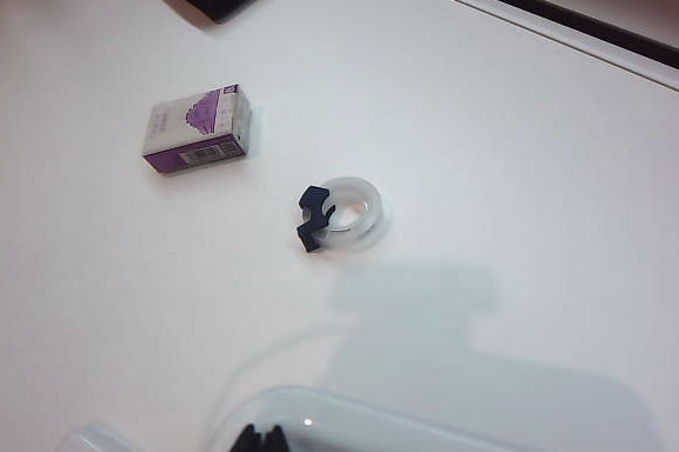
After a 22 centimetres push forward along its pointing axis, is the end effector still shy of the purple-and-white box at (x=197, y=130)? yep
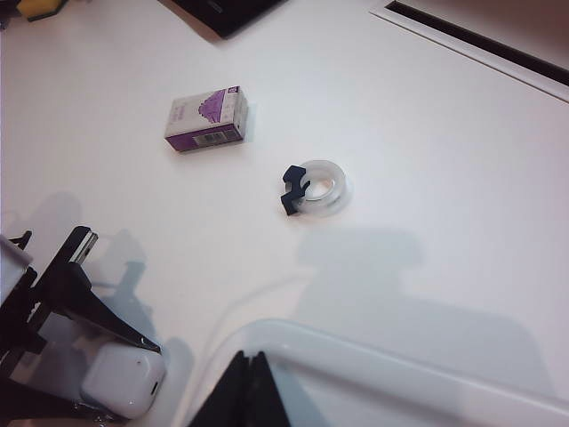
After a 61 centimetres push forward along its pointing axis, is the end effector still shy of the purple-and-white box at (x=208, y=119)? nope
